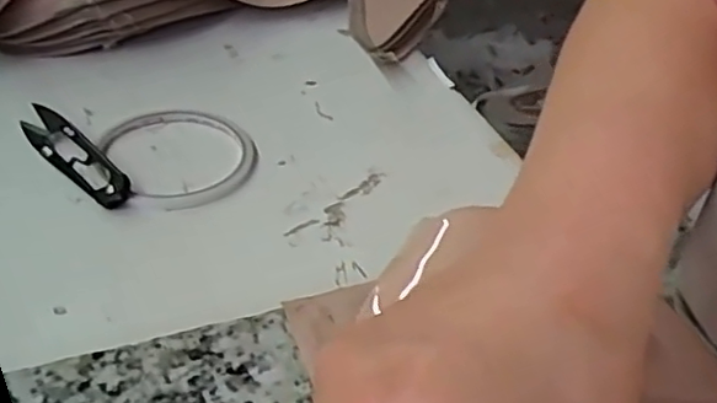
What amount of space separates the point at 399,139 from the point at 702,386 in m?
0.226

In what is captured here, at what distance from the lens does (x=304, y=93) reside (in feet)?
1.548

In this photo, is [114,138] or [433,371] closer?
[433,371]

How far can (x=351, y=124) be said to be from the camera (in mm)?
455

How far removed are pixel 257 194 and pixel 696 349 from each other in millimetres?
216

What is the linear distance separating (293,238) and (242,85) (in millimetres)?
148

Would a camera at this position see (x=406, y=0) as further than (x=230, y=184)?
Yes

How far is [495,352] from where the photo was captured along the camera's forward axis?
17.2cm

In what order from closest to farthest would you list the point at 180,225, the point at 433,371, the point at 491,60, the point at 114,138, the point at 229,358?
the point at 433,371 → the point at 229,358 → the point at 180,225 → the point at 114,138 → the point at 491,60

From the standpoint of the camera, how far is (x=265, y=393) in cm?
26.2

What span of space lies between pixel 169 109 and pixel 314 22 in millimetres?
149

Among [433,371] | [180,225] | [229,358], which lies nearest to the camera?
[433,371]

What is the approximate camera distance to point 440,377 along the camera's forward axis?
0.168 m

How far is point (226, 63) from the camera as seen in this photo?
19.50 inches

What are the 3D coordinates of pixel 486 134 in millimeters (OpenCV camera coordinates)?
(75, -39, 445)

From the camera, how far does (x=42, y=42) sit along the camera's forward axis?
18.49 inches

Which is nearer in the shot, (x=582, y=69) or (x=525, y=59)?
(x=582, y=69)

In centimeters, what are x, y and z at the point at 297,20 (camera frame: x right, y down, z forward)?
(-4.4, -13.0, 54.1)

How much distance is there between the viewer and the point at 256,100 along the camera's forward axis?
18.19 inches

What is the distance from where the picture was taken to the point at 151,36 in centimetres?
49.5

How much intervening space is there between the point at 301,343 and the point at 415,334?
106mm

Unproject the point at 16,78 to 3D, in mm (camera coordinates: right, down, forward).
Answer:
(-209, -75, 461)

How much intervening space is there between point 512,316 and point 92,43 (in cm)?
38.5
